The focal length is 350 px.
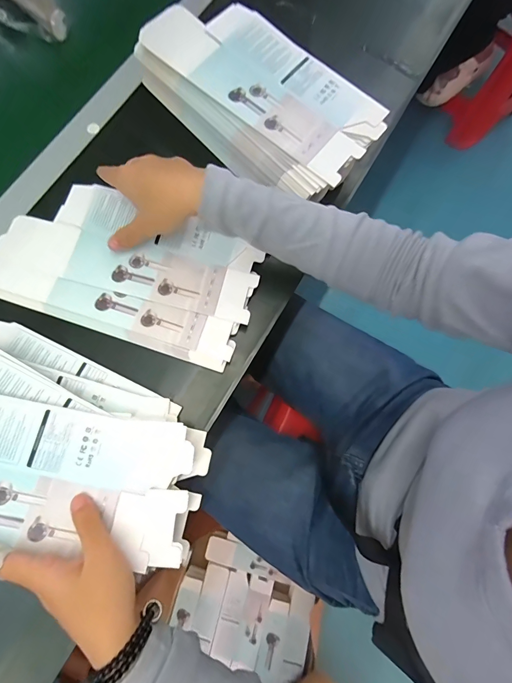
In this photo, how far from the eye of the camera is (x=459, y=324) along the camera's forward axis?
29.0 cm

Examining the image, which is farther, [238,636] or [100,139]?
[238,636]

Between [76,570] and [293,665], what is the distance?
908mm

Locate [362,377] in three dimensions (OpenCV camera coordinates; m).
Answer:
(0.160, 0.053, 0.529)

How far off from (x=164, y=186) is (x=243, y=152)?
0.433 feet

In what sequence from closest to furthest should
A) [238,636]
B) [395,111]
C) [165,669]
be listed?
[165,669]
[395,111]
[238,636]

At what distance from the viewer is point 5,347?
34.6cm

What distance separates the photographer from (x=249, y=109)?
36.7 centimetres

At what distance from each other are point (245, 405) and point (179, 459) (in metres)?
0.684

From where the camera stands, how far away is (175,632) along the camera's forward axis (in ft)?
0.900

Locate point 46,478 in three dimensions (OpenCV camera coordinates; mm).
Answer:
(-179, 116, 298)

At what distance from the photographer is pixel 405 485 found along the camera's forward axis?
390 millimetres

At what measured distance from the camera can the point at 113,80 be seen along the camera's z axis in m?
0.422

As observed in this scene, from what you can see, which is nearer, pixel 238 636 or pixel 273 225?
pixel 273 225

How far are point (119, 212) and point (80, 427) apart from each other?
230 millimetres

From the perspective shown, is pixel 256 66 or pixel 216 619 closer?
pixel 256 66

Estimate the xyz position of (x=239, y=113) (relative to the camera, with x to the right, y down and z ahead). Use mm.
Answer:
(-17, -240, 366)

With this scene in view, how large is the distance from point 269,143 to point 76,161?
0.241 meters

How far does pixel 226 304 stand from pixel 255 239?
0.256 feet

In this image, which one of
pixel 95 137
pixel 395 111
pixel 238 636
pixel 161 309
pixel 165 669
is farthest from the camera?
pixel 238 636

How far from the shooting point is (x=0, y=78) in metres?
0.630

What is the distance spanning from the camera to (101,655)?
24.3 centimetres

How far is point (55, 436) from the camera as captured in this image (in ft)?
1.004
